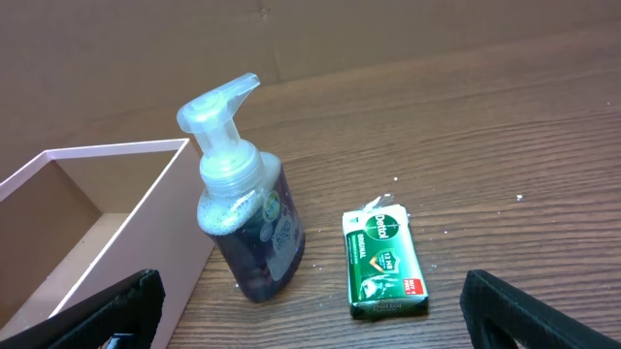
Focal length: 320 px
The bottle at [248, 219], left of the hand or right of it? Answer in JSON. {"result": "left"}
Advance the TCP 8.3 centimeters along its approach direction: would it remain short of the bottle? Answer in JSON. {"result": true}
